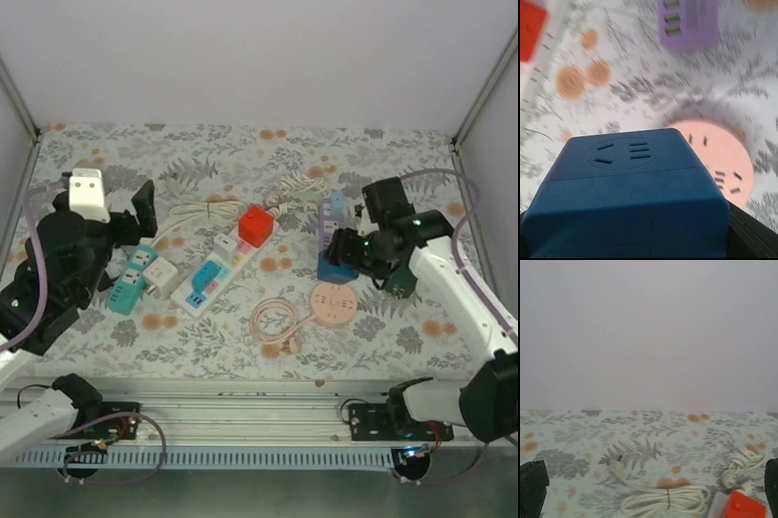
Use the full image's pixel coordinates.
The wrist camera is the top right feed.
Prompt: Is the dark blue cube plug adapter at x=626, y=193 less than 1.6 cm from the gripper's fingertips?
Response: no

